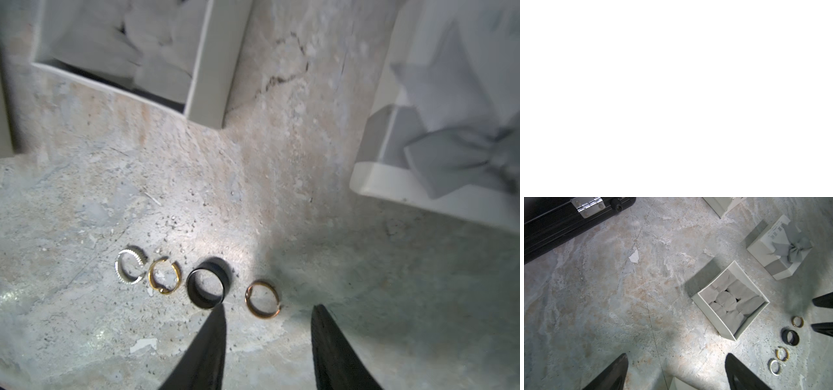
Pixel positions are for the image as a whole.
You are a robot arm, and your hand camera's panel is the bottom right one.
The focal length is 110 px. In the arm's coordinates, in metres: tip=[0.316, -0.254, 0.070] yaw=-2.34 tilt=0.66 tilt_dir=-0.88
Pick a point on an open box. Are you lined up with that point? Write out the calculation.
Open box: at (716, 320)
Where the gripper would land if lowered straight down: (673, 341)
Offset right in the picture ≈ 0.056 m
Offset up in the picture ≈ 0.027 m
Picture right, in the arm's axes = (cos(yaw), sin(yaw)) = (cos(-2.34), sin(-2.34)) = (-0.696, -0.718)
Picture up, in the arm's axes = (-sin(yaw), cos(yaw)) = (0.718, -0.696)
Move = offset right × picture right + offset up × picture up = 0.056 × (-0.696, -0.718) + 0.027 × (0.718, -0.696) = (-0.020, -0.059) m
New position = tip + move = (0.316, -0.254) + (-0.020, -0.059) = (0.296, -0.313) m
Length of the move = √((-0.020)² + (-0.059)²) = 0.062 m
Lined up (within 0.02 m)? 0.062 ≥ 0.02, so no
